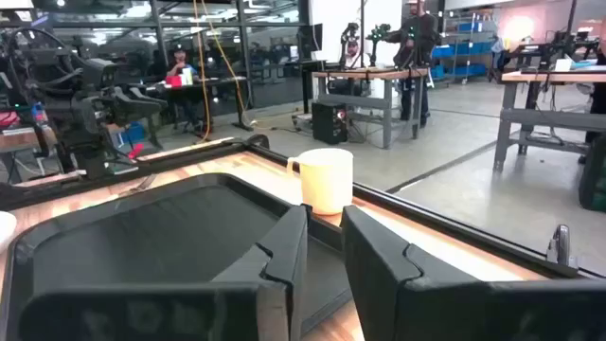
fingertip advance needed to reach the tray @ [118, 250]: 269 mm
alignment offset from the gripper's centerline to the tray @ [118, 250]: 271 mm to the left, 205 mm down
